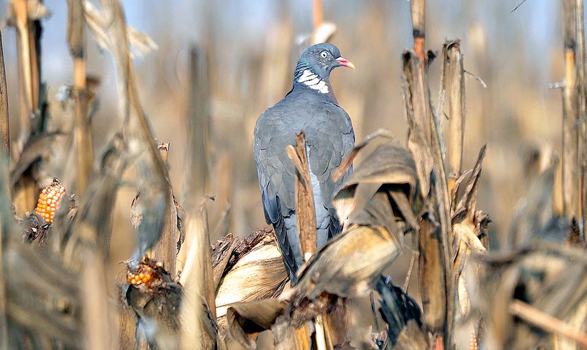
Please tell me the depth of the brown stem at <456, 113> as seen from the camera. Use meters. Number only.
1.20
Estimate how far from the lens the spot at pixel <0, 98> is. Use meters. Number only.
1.24
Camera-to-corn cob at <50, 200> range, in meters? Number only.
1.30
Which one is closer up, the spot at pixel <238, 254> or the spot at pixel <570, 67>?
spot at pixel <570, 67>
